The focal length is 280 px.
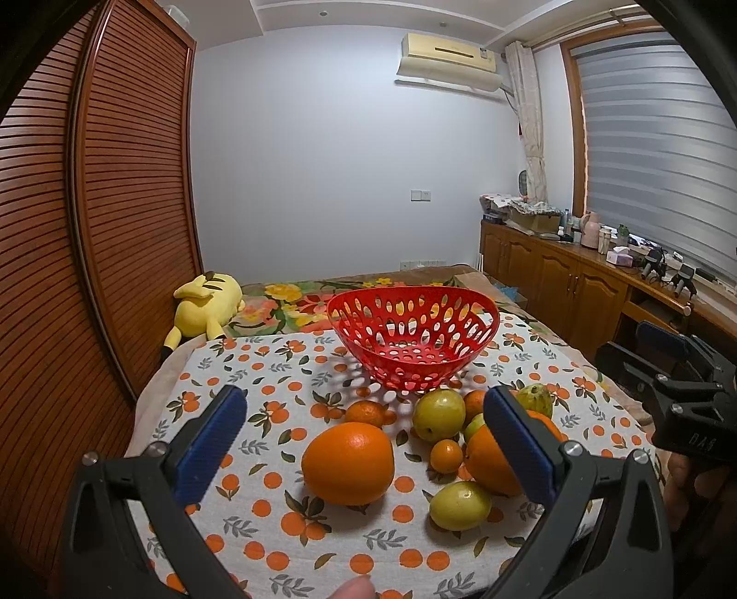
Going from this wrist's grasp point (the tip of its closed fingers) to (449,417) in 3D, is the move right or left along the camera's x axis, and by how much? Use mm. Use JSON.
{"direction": "right", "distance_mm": 88}

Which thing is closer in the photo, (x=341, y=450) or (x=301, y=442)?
(x=341, y=450)

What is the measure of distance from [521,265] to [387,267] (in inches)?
43.98

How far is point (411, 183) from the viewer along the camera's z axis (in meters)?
2.137

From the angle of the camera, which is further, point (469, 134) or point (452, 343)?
point (469, 134)

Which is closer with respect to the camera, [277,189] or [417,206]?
[277,189]

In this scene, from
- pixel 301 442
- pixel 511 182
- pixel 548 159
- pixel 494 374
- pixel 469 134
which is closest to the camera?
pixel 301 442

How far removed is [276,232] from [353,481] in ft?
7.152

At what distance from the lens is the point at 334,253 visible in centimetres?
228.3

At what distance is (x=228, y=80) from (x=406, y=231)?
2.015 metres

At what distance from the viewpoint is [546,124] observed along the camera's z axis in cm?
162.4

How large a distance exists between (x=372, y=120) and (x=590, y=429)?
2.289 metres

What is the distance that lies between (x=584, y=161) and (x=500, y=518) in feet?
7.577

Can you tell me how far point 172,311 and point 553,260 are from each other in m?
2.057

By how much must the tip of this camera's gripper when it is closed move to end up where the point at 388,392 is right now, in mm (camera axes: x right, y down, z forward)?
(32, 87, 254)

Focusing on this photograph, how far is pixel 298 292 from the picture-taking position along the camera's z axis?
57.12 inches

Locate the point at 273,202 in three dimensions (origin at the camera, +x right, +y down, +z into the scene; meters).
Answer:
(-0.725, -0.806, 2.023)

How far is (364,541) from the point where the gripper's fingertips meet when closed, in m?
0.186

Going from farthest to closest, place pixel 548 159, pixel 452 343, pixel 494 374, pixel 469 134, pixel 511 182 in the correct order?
pixel 511 182
pixel 469 134
pixel 548 159
pixel 452 343
pixel 494 374

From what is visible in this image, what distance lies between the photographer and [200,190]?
1850 mm

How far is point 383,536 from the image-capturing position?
194mm

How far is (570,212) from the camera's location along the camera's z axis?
1662mm

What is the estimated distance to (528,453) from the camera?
69 millimetres

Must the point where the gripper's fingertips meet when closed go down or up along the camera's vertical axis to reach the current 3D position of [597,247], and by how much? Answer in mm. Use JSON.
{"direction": "up", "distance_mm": 417}

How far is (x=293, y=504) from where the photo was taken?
0.224 m

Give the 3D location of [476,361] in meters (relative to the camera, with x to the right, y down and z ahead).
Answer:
(0.185, 0.092, 0.445)

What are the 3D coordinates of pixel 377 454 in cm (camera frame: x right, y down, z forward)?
(1.0, 12.4, 21.5)
